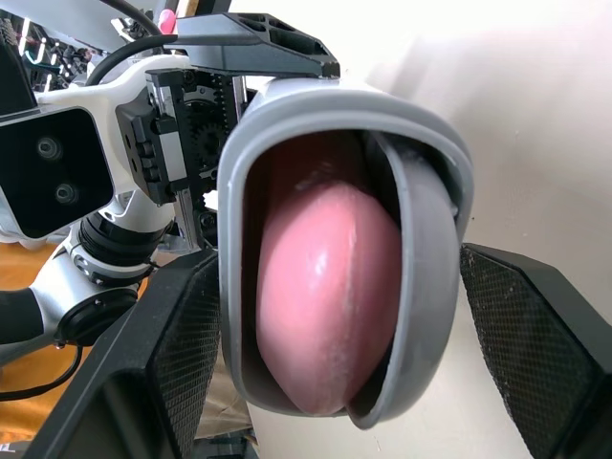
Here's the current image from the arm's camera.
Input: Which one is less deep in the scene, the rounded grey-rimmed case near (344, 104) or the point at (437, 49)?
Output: the rounded grey-rimmed case near (344, 104)
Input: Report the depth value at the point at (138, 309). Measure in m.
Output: approximately 0.065 meters
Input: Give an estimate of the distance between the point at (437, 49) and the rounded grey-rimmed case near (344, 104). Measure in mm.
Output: approximately 131 millimeters
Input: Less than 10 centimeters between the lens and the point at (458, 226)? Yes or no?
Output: yes
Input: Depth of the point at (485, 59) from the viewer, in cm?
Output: approximately 14.0 centimeters
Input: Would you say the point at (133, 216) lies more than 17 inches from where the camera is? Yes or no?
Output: no
